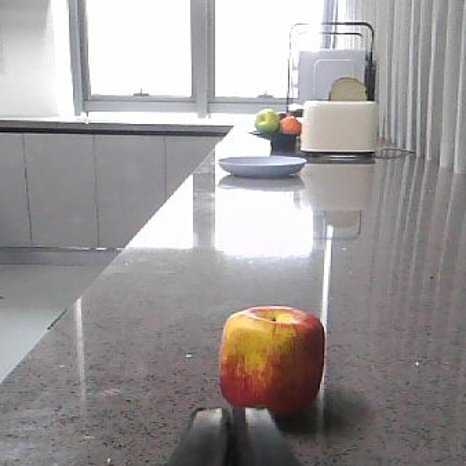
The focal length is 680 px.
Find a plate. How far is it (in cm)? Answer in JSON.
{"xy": [262, 167], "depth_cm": 161.1}
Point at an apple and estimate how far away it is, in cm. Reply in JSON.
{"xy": [273, 360], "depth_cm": 40.9}
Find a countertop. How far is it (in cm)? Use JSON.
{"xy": [455, 434], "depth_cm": 41.6}
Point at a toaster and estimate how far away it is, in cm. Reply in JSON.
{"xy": [337, 124], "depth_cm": 209.4}
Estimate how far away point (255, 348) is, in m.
0.41
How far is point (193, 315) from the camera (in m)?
0.63
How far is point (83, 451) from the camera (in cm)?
38.9
